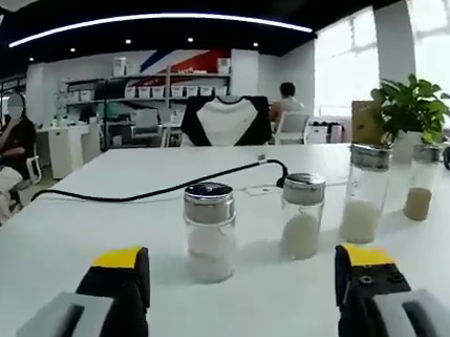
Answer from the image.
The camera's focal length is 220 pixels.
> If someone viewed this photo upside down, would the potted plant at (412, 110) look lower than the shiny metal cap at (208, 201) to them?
Yes.
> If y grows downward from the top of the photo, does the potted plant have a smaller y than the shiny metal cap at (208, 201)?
Yes.
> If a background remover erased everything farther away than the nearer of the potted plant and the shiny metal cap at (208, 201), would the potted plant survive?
No.
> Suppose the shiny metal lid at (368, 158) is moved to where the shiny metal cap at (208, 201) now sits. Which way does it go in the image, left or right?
Left.
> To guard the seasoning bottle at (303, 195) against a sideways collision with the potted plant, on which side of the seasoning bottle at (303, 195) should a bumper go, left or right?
Right.
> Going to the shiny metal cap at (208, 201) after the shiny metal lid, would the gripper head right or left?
Left.
